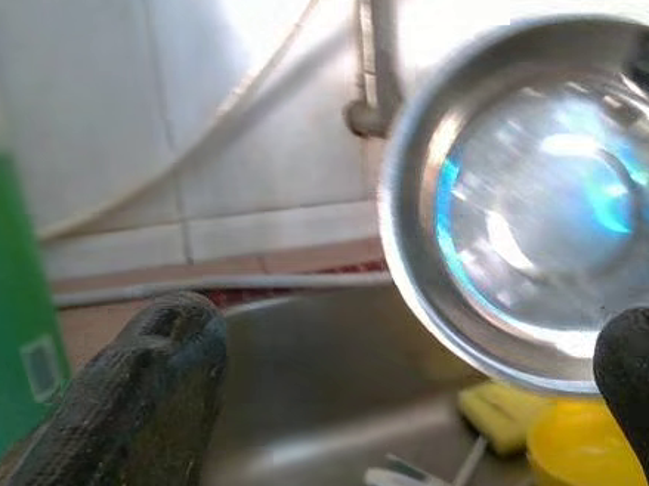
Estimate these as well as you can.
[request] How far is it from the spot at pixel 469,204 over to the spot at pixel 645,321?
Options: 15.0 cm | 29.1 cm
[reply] 15.0 cm
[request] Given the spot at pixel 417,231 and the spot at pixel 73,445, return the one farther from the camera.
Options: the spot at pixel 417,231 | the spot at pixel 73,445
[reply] the spot at pixel 417,231
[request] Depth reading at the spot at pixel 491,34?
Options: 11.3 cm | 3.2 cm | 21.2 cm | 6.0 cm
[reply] 21.2 cm
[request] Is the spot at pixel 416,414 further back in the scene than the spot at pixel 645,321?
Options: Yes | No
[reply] Yes
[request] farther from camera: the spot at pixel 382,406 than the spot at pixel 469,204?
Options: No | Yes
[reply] Yes
